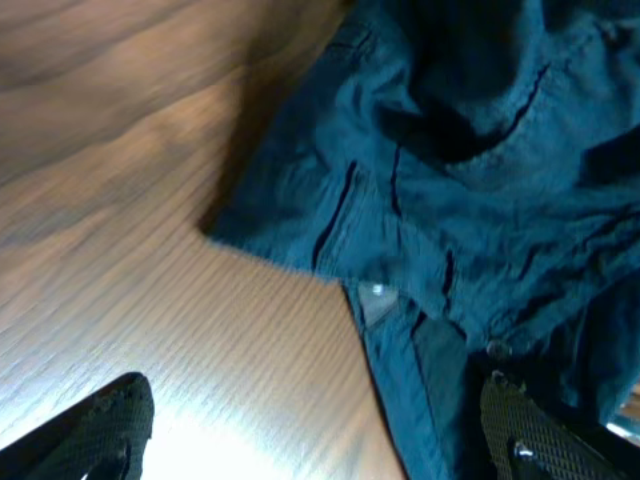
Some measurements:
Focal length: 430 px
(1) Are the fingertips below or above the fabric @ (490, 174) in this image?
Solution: below
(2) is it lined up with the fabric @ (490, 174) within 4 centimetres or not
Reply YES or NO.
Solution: NO
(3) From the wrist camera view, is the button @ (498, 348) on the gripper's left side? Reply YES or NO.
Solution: NO
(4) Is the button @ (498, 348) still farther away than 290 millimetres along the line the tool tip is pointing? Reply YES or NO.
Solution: NO
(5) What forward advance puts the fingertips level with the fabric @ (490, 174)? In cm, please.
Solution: 13.9 centimetres
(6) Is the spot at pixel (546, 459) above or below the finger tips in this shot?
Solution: below
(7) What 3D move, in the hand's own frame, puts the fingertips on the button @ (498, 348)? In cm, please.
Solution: 13.4 centimetres right, 14.3 centimetres down, 18.5 centimetres forward
